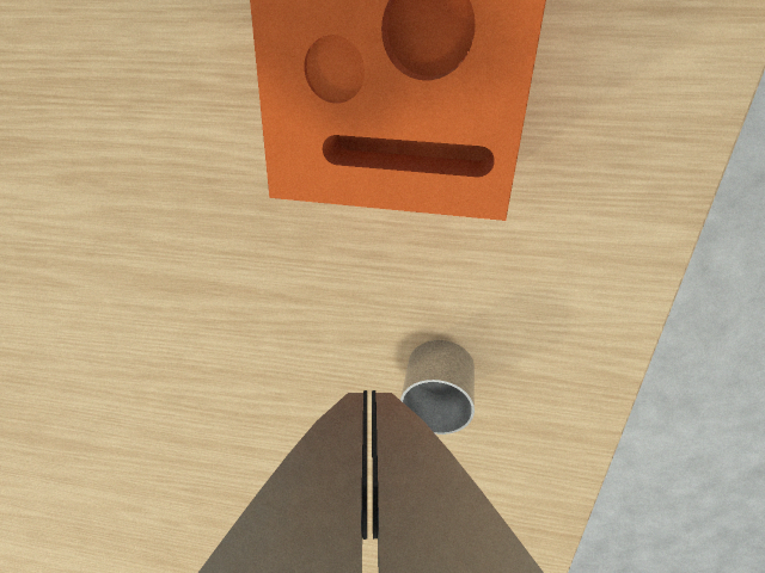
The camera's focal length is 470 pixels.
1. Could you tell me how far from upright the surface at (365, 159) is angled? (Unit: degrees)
0°
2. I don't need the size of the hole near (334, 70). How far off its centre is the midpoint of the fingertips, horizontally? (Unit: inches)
2.9 in
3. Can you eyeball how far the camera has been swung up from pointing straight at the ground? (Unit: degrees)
32°
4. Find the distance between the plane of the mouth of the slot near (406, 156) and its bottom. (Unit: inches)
1.1 in
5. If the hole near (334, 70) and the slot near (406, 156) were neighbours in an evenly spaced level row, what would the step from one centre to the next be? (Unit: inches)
1.9 in
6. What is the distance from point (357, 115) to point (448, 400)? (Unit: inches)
9.0 in
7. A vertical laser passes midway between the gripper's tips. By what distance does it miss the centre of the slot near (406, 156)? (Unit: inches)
1.0 in
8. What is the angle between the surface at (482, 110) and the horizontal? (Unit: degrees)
0°
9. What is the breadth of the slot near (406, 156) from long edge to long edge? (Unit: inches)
0.6 in
